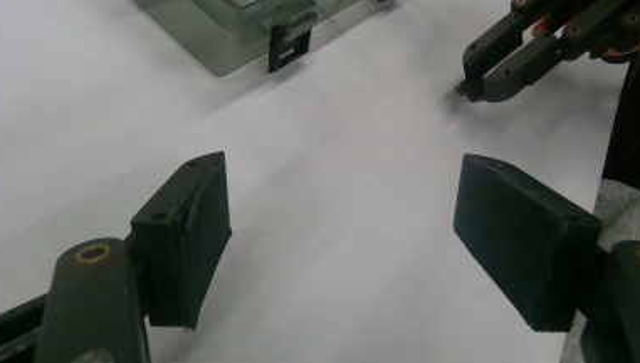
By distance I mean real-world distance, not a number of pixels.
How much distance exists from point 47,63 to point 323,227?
13.2 centimetres

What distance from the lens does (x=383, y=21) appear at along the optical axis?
0.809 ft

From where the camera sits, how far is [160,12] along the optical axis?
0.164m

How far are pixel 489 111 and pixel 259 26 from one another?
0.164 meters

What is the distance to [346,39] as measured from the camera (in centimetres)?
22.2

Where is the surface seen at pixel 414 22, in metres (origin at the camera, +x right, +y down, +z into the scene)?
(0.067, -0.113, 0.260)

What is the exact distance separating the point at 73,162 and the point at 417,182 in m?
0.152

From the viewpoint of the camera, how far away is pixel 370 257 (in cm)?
15.7

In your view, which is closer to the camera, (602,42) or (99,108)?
(99,108)

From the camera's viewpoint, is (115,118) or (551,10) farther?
(551,10)

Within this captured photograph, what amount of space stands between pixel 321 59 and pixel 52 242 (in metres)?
0.154

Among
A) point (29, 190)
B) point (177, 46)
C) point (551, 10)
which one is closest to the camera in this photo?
point (29, 190)

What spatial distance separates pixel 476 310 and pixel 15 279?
17.4cm

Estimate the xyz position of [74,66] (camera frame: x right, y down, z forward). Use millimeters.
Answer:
(-102, -48, 146)

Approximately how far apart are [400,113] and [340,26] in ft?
0.226

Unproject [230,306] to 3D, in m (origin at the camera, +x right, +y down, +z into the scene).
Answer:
(-0.031, 0.044, 0.127)

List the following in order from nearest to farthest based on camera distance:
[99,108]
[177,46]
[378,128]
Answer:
[99,108]
[177,46]
[378,128]

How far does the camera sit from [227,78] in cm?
17.3

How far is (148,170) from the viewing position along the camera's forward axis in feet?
0.452

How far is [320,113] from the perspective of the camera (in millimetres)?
185

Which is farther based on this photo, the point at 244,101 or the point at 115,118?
the point at 244,101

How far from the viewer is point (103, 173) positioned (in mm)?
131

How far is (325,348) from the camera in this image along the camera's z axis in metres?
0.133
